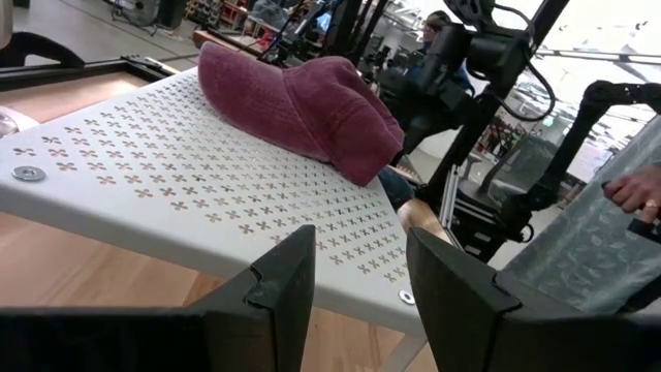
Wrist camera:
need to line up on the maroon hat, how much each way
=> Getting the TCP in line with the maroon hat takes 3.4cm left and 2.4cm up.
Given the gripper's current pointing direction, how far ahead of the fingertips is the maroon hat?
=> Measured along the approach axis, the fingertips are short of the maroon hat by 20.1cm.
